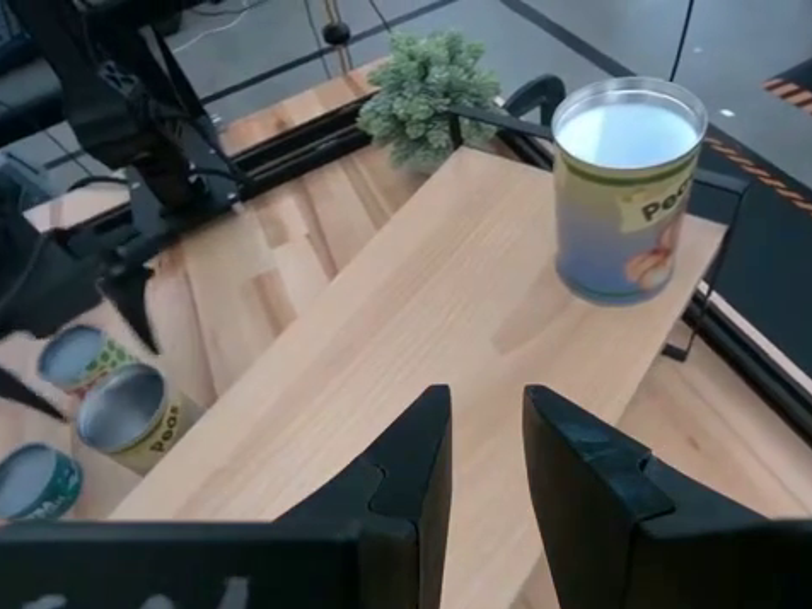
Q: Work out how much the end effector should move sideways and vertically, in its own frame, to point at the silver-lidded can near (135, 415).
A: 231 mm left / 154 mm down
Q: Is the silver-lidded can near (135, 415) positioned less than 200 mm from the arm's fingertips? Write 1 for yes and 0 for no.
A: 0
